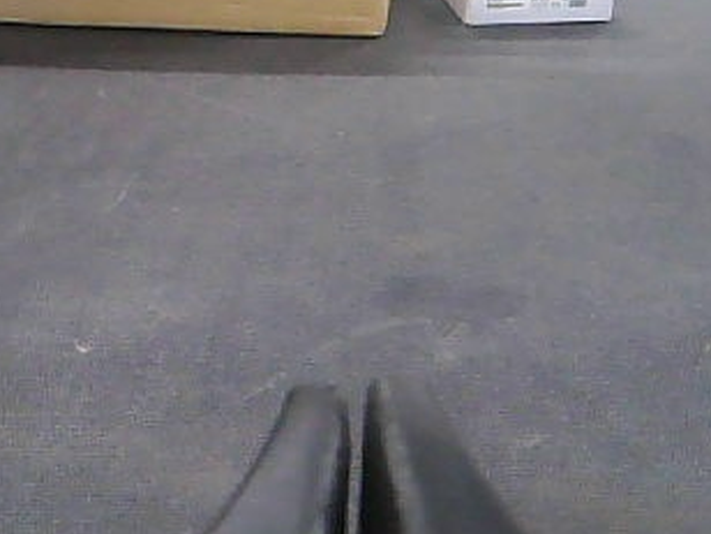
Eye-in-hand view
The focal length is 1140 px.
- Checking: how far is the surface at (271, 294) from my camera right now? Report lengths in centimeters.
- Its depth is about 55.1 centimeters.
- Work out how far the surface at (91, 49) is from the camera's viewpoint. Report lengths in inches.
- The camera is 37.1 inches from the surface at (91, 49).
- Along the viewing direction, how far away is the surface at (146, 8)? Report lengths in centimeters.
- 98.7 centimeters, roughly.
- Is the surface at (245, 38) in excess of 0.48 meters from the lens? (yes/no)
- Yes
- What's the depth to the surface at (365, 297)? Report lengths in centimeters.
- Approximately 54.9 centimeters.
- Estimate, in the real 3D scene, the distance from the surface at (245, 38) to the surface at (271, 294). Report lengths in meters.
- They're about 0.491 meters apart.
